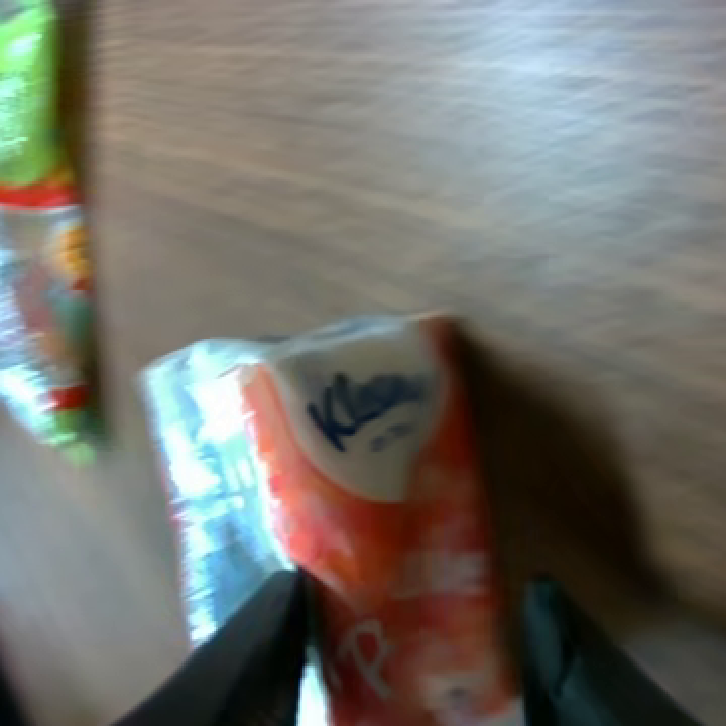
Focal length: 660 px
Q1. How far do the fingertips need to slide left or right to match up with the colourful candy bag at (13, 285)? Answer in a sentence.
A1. Laterally, the colourful candy bag at (13, 285) lies away from the gripper tips by 146 millimeters left.

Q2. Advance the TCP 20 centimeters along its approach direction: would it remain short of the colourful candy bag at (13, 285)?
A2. nope

